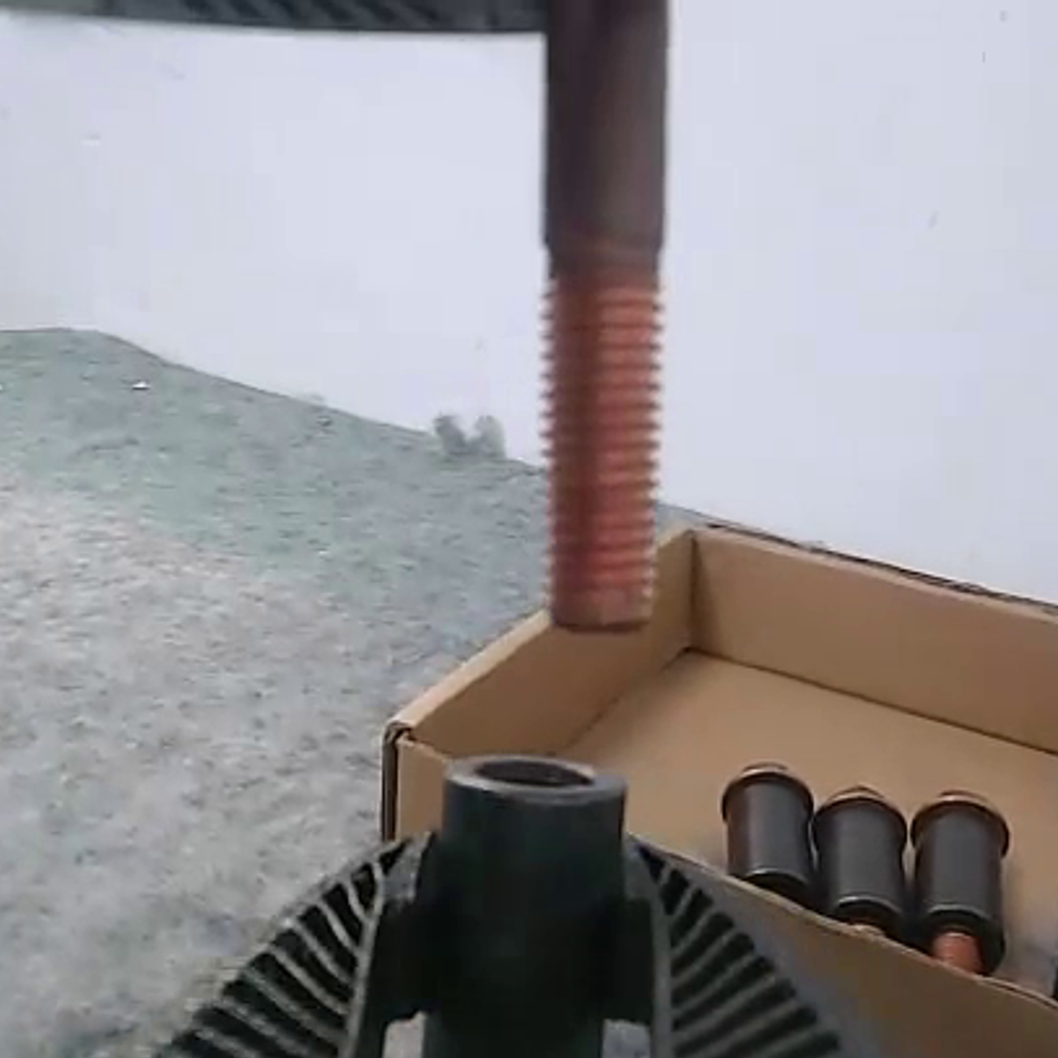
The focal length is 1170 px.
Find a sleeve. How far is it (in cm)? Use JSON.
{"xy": [521, 1020], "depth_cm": 11.7}
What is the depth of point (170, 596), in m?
0.383
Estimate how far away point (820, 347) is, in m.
0.460
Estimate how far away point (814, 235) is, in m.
0.446
